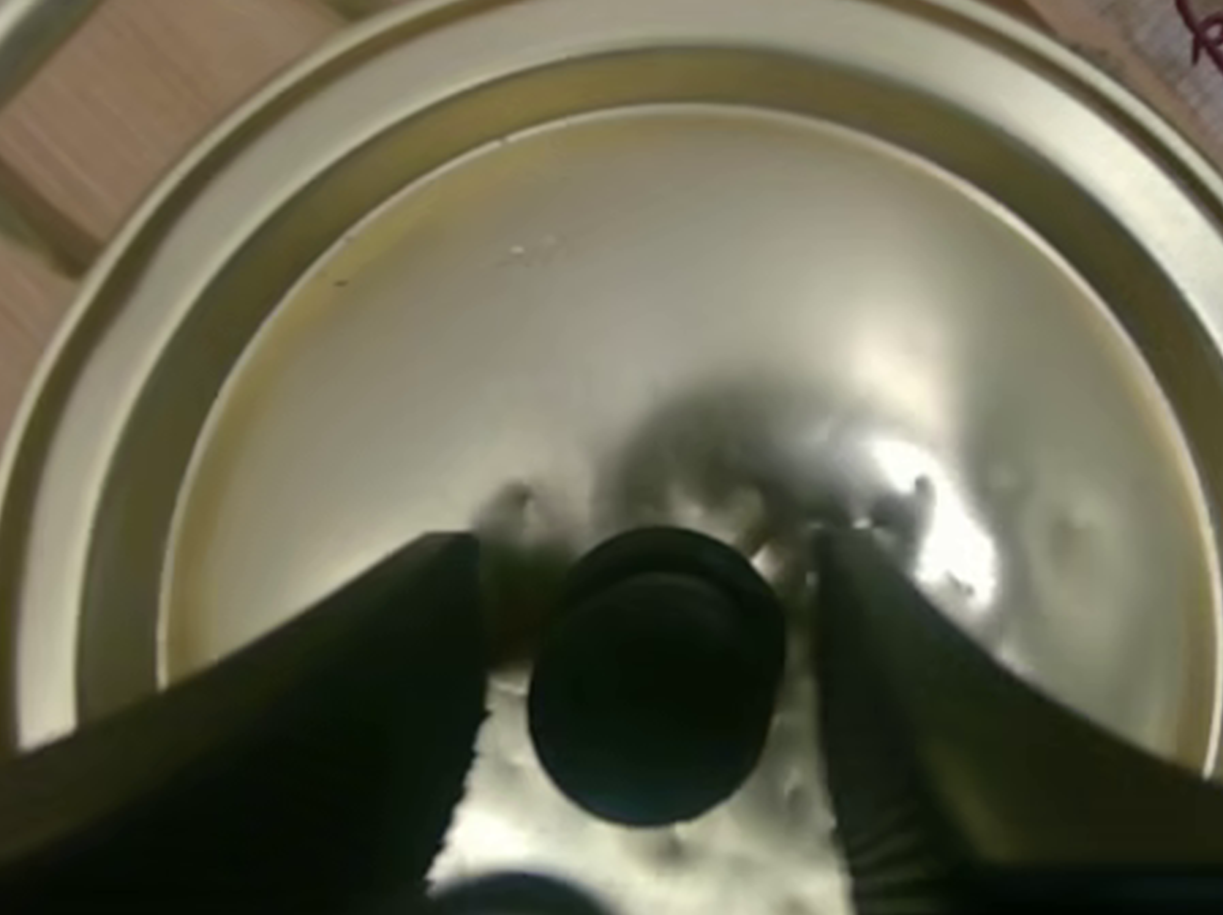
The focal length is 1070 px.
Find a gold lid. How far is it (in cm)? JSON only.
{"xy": [690, 284], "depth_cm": 13.6}
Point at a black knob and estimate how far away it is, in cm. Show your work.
Pixel: (655, 673)
Endpoints: (616, 823), (696, 532)
Size in the image = √((696 − 616)² + (823 − 532)²) = 302 px
Actual size ≈ 3.2 cm
Distance = focal length × actual size / size in the image = 1070 × 3.2 / 302 = 11.3 cm
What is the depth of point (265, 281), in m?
0.14
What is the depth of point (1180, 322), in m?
0.13
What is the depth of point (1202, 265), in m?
0.13
